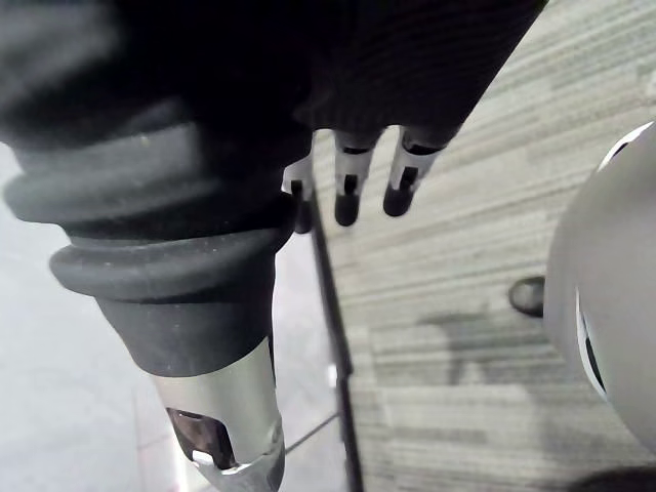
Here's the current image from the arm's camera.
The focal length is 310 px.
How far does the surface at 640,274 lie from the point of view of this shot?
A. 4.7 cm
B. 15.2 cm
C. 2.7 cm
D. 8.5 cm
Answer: B. 15.2 cm
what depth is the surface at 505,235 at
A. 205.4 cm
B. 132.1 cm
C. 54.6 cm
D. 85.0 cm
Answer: C. 54.6 cm
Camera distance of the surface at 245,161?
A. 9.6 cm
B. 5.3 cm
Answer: B. 5.3 cm
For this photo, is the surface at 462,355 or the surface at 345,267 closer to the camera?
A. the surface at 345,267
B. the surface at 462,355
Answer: B. the surface at 462,355
